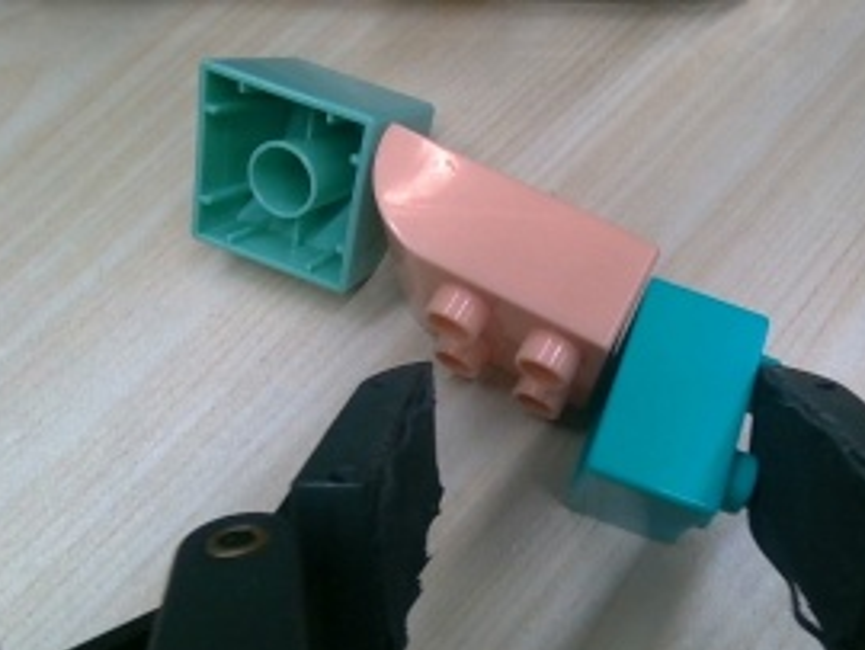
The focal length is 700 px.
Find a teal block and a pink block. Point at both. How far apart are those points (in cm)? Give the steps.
Teal block: at (664, 469), depth ≈ 8.7 cm
Pink block: at (523, 270), depth ≈ 10.5 cm
Gap in the image plane ≈ 3.3 cm
Depth gap = 10.5 − 8.7 = 1.8 cm
Straight-line distance = √(gap in the image plane² + depth gap²) = √(3.3² + 1.8²) = 3.8 cm
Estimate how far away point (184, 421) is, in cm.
12.7
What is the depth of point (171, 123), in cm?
14.7
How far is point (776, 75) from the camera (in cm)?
15.9
